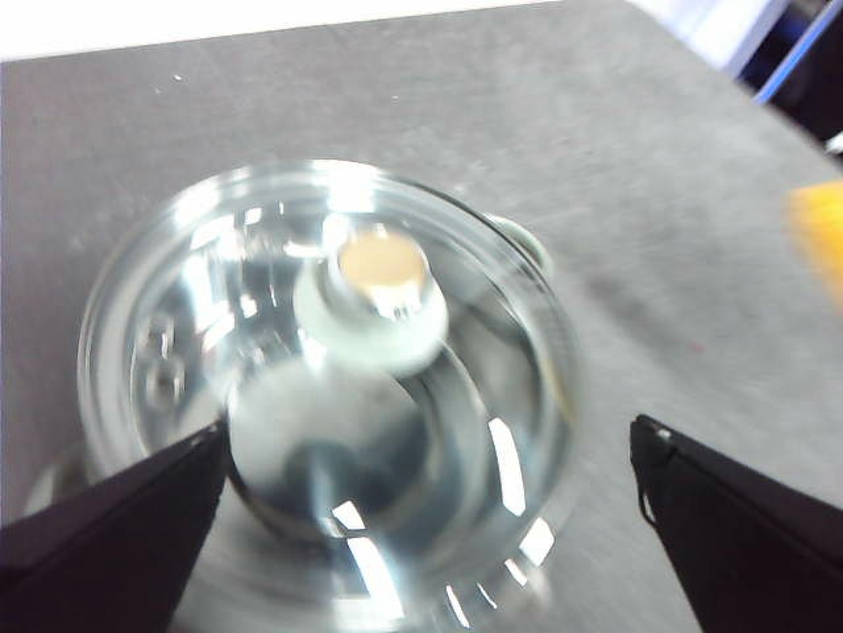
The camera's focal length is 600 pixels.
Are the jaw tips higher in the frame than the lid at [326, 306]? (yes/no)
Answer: No.
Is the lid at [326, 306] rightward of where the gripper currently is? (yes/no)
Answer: No.
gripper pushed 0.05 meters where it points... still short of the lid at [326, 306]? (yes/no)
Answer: Yes.
